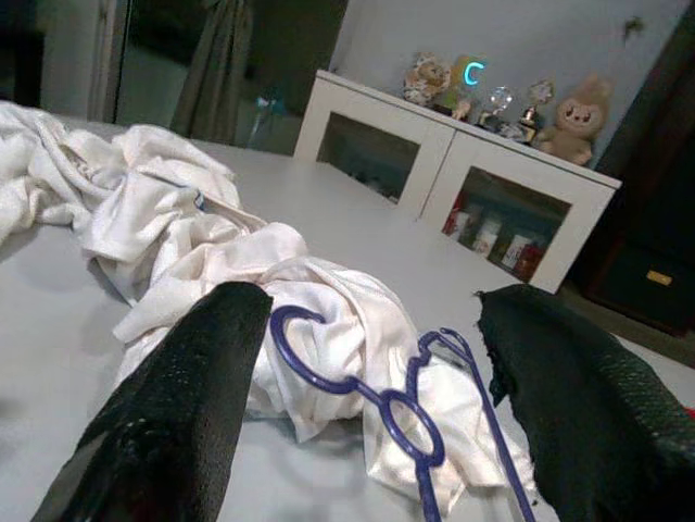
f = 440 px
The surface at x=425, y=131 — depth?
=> The z-distance from the camera to the surface at x=425, y=131 is 110.4 centimeters.
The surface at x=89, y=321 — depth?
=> The z-distance from the camera to the surface at x=89, y=321 is 27.7 centimeters.
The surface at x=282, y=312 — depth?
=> The z-distance from the camera to the surface at x=282, y=312 is 22.4 centimeters.
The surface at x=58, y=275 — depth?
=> The z-distance from the camera to the surface at x=58, y=275 is 30.9 centimeters.
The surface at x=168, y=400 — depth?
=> The z-distance from the camera to the surface at x=168, y=400 is 6.2 centimeters.
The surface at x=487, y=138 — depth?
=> The z-distance from the camera to the surface at x=487, y=138 is 106.3 centimeters.
